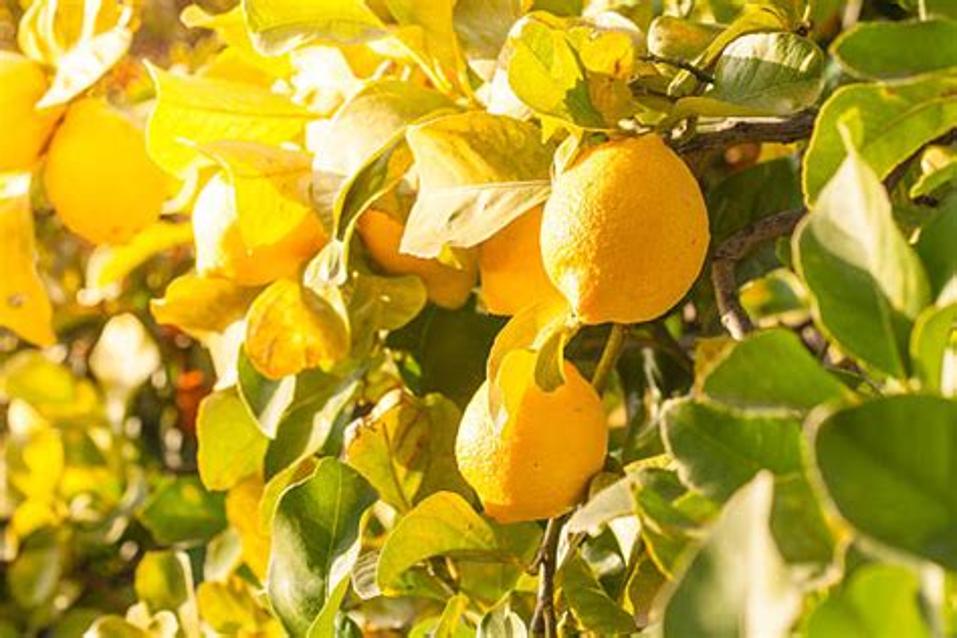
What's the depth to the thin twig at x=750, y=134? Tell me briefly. 96.3cm.
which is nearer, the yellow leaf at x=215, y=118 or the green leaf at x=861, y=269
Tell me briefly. Going with the green leaf.
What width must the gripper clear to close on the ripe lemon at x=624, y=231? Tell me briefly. Roughly 6.2cm.
